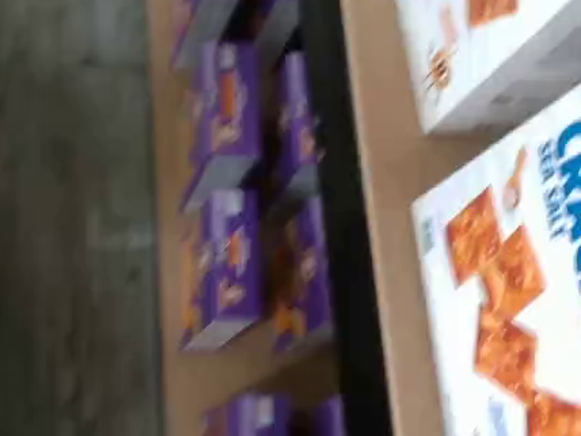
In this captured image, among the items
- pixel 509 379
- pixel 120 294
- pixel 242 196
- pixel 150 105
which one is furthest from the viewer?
pixel 150 105

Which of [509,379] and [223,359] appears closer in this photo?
[509,379]

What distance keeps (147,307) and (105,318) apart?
0.05m

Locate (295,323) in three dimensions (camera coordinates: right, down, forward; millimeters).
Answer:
(6, 118, 921)

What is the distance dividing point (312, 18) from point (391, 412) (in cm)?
21.9

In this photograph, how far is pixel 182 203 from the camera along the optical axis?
1015 millimetres

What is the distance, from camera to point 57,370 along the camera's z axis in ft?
3.29

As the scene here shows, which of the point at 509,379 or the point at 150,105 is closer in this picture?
the point at 509,379

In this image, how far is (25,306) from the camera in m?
1.02

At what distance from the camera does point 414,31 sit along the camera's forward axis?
398 millimetres

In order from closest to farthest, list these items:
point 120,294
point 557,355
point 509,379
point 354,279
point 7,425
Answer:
1. point 557,355
2. point 509,379
3. point 354,279
4. point 7,425
5. point 120,294

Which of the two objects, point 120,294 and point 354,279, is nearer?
point 354,279

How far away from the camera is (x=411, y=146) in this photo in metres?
0.39

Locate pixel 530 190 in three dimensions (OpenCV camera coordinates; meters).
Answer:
(0.085, -0.010, 0.287)

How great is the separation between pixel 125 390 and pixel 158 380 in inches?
1.58

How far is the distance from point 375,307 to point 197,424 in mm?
637

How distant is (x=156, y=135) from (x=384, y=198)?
0.73 m

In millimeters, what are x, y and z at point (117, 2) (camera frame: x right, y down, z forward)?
(-248, -310, 1187)

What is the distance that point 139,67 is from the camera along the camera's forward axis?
1163mm

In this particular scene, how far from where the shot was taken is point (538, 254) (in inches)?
11.07

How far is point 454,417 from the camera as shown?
0.34m

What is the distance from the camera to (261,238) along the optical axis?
1.05 m

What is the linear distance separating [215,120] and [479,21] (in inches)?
21.58
